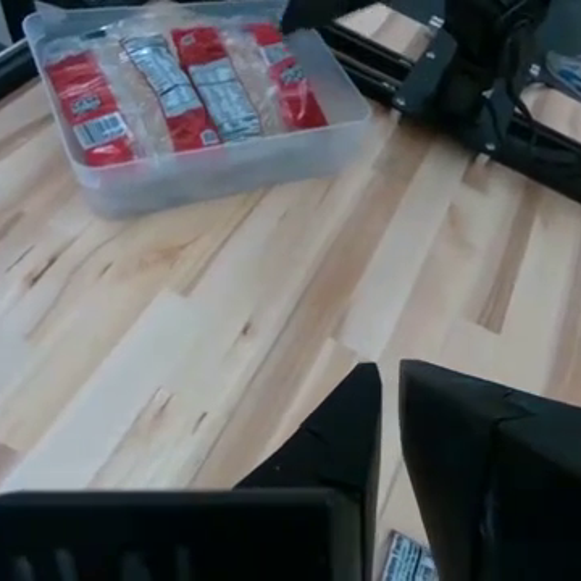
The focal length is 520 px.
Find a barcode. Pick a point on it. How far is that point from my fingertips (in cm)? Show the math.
Where the fingertips would meet: at (387, 388), depth: about 11.0 cm
Barcode: at (102, 129), depth: about 40.8 cm
Ahead = object depth - fingertip depth = 40.8 - 11.0 = 29.8 cm
Right of the fingertips: about -19.6 cm
Down from the fingertips: about -15.0 cm
Straight-line distance = sqrt(ahead^2 + right^2 + down^2) = sqrt(29.8^2 + (-19.6)^2 + (-15.0)^2) = 38.7 cm
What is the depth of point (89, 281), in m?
0.412
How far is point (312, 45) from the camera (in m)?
0.521
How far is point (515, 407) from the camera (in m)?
0.071
